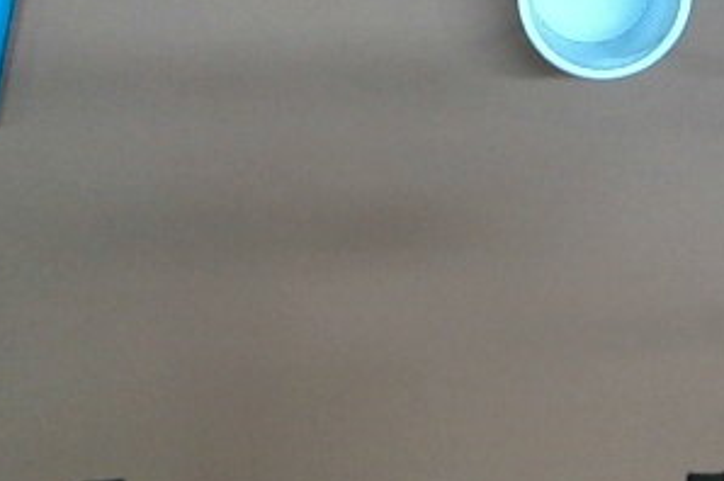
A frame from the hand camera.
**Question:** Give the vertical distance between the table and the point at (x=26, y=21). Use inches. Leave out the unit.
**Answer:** 0.0

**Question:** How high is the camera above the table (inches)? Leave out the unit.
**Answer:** 23.4

